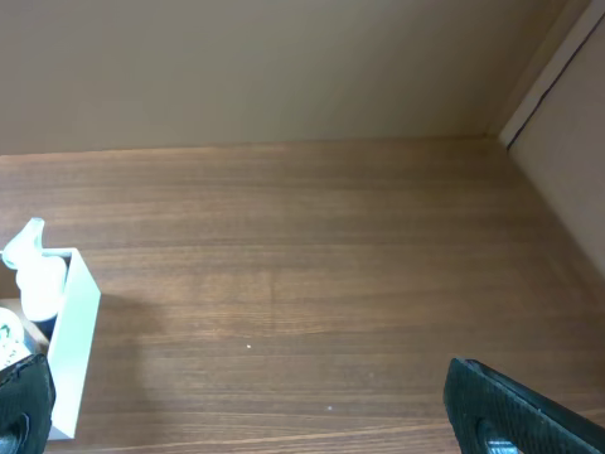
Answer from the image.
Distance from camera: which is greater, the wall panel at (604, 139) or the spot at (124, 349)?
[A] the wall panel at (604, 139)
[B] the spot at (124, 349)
A
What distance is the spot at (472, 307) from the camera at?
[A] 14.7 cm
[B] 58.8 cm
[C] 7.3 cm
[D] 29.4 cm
B
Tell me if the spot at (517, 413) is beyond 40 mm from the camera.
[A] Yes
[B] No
A
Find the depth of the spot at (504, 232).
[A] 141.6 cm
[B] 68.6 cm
B
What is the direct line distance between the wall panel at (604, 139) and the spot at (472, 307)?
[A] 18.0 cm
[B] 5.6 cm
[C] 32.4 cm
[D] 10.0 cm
C
